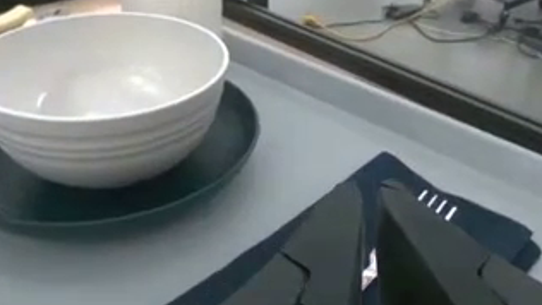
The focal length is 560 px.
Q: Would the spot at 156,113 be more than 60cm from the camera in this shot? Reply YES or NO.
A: NO
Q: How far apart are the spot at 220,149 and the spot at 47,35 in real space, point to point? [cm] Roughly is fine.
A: about 14cm
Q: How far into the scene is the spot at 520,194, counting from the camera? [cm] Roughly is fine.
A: about 36cm
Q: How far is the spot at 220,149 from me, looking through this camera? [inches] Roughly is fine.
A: about 15in
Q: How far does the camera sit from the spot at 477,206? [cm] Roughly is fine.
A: about 34cm
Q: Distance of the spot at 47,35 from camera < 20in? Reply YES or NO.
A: YES
